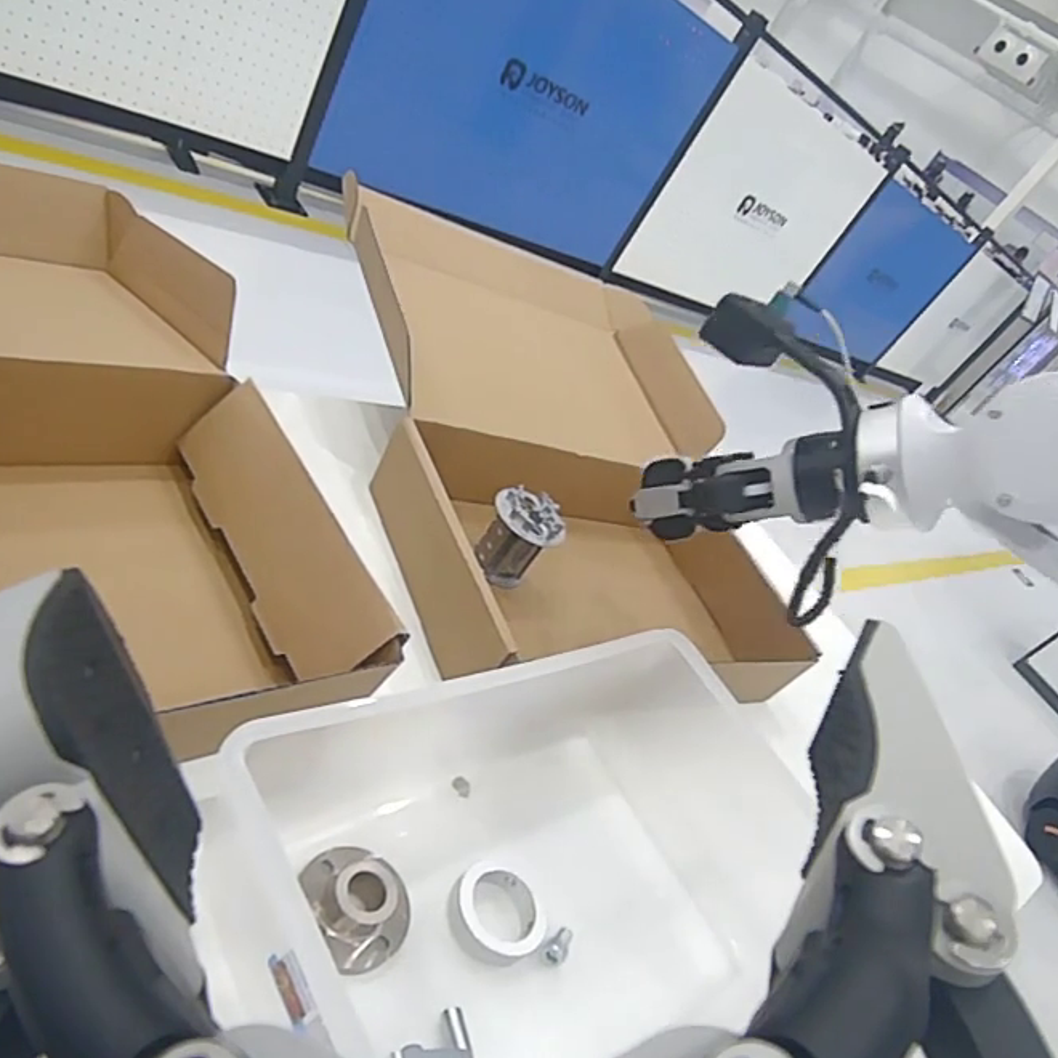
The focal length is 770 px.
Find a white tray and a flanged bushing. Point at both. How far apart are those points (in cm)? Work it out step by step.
White tray: at (557, 686), depth ~ 41.7 cm
Flanged bushing: at (353, 898), depth ~ 35.7 cm
Offset in the image plane ~ 13.8 cm
Depth offset = 41.7 - 35.7 = 6.0 cm
Distance = sqrt(offset in the image plane**2 + depth offset**2) = sqrt(13.8**2 + 6.0**2) = 15.0 cm
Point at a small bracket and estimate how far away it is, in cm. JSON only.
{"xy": [438, 1050], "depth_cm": 32.1}
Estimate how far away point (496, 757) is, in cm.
46.0
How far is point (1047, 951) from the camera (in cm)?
157.1
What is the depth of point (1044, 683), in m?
2.467
